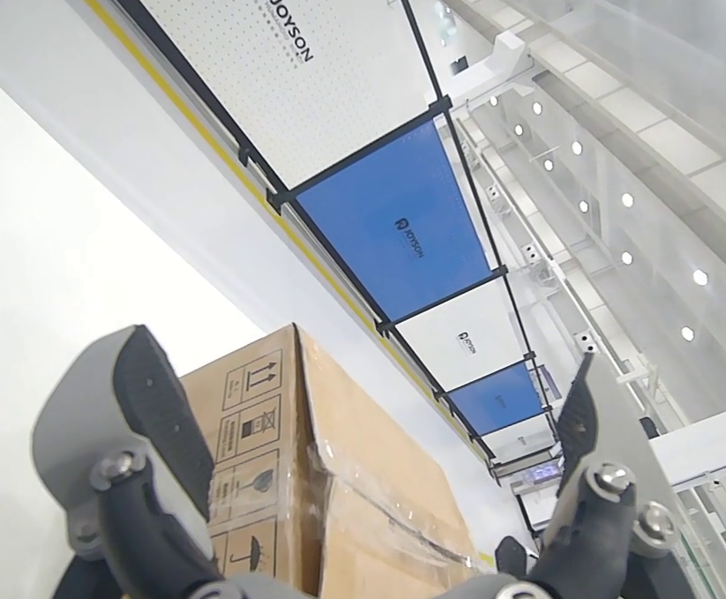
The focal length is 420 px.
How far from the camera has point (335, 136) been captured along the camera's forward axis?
235.5 cm

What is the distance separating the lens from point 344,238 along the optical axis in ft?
9.342

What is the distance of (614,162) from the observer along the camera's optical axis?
8.868 metres

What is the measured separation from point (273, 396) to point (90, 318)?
0.189 meters

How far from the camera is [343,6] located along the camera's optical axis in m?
1.939

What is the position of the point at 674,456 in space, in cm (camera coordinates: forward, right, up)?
(621.1, 492.2, -247.2)

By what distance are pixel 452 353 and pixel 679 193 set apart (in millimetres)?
7353

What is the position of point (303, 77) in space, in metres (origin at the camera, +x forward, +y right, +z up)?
(2.120, -0.292, 1.080)

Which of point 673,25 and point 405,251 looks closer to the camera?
point 405,251

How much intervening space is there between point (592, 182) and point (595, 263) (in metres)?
1.774

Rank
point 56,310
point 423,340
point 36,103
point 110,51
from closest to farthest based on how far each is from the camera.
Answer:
1. point 56,310
2. point 36,103
3. point 110,51
4. point 423,340

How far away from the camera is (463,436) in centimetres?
504.4

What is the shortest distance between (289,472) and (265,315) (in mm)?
1772

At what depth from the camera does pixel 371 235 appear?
286.2 centimetres

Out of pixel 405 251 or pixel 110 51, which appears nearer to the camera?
pixel 110 51

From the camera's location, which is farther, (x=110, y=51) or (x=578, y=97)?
(x=578, y=97)

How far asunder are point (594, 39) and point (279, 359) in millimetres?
11235

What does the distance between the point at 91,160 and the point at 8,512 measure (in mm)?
1424

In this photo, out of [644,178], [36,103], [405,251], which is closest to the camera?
[36,103]

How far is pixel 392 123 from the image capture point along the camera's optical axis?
7.699ft

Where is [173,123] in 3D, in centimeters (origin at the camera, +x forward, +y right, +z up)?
(191.5, -84.0, 77.7)

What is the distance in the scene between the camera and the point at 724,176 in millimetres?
7596

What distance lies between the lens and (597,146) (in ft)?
29.843
